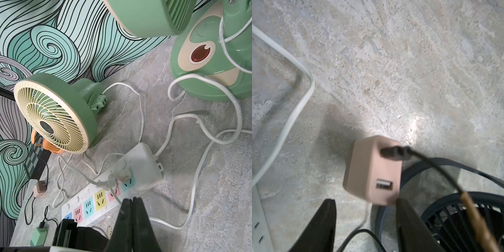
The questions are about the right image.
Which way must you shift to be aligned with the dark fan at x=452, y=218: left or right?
right
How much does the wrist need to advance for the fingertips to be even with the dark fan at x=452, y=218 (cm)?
1.6
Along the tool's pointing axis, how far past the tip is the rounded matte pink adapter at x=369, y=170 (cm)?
0.9
